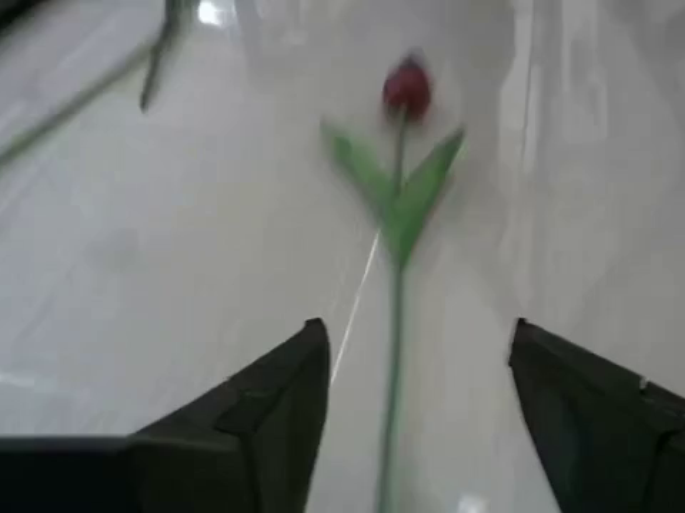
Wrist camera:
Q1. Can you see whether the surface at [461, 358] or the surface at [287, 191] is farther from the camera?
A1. the surface at [287, 191]

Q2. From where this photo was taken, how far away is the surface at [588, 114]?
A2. 31.3 centimeters

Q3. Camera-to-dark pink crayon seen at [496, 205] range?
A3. I can't spot any dark pink crayon.

